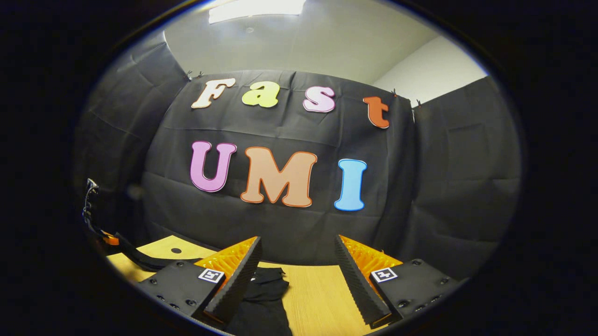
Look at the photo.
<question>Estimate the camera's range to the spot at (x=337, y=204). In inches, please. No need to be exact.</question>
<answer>32in</answer>
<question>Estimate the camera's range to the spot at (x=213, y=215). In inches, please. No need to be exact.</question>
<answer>29in</answer>
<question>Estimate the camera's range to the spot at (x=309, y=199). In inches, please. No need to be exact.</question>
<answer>32in</answer>
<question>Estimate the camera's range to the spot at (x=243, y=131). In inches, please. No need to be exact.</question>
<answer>32in</answer>
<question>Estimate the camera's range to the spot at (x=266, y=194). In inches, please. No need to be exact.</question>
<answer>31in</answer>
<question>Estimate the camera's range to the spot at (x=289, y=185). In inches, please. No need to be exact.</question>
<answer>31in</answer>
